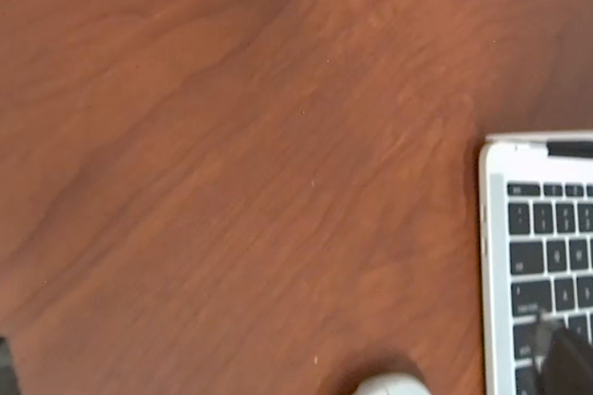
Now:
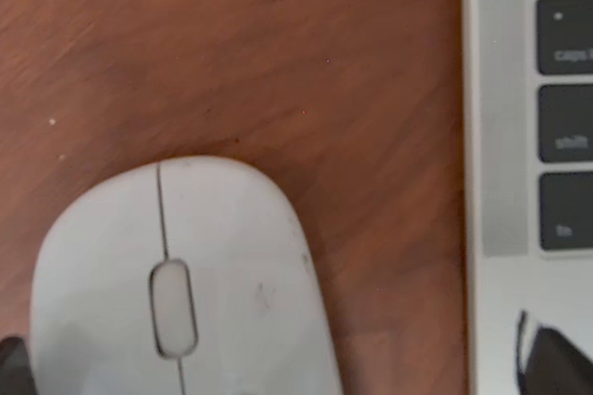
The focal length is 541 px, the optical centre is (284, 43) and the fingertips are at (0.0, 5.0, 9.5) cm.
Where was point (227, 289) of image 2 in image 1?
out of view
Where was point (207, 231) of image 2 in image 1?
out of view
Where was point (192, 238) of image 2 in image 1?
out of view
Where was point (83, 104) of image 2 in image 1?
[329, 348]
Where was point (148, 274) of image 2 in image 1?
out of view
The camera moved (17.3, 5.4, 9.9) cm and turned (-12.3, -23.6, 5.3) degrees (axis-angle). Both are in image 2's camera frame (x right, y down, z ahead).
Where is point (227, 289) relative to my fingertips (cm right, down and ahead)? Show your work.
In image 1: out of view, so can't triangulate
Depth by eye: about 10.7 cm
Right of the camera: about -1.1 cm
Down from the camera: about 4.5 cm
Offset = (right, down, depth) - fingertips = (-1.1, 4.5, 10.7) - (0.0, 5.0, 9.5) = (-1.1, -0.5, 1.2) cm
Between the fingers? maybe
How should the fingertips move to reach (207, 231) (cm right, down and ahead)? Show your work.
In image 1: out of view, so can't triangulate
Depth by eye: about 10.9 cm
Right of the camera: about -1.5 cm
Down from the camera: about 3.5 cm
Offset = (right, down, depth) - fingertips = (-1.5, 3.5, 10.9) - (0.0, 5.0, 9.5) = (-1.5, -1.5, 1.4) cm
Between the fingers? no
